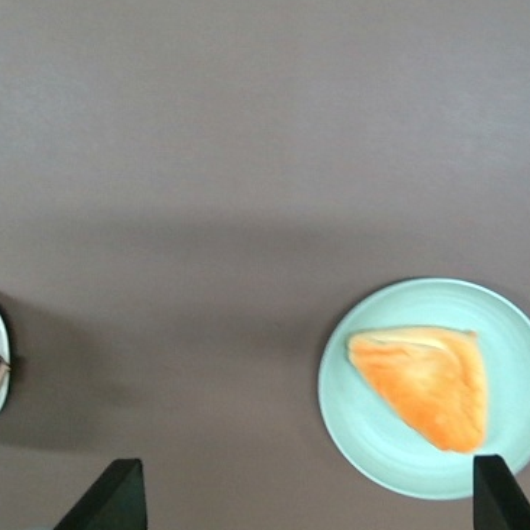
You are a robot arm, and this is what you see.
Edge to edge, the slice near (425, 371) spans 9.4 centimetres.
